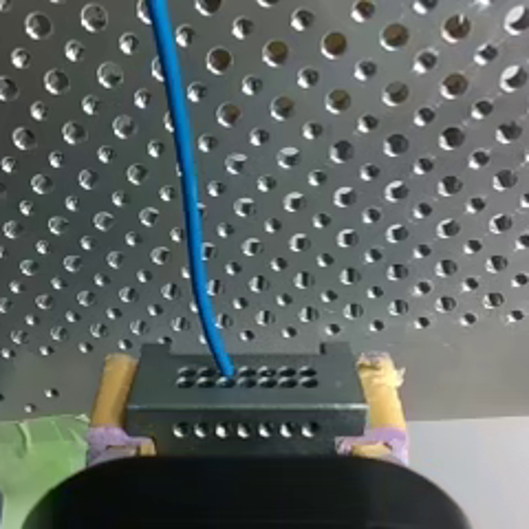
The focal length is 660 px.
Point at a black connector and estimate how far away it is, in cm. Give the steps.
Location: (245, 408)
Opposite edges: (128, 398), (362, 398)
Size in pixels = 362 − 128 = 234 px
Physical size ≈ 3.9 cm
Distance = focal length × physical size ÷ size in pixels = 660 × 3.9 ÷ 234 = 11.0 cm
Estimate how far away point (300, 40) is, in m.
0.229
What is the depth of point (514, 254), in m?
0.276
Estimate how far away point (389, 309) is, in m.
0.298
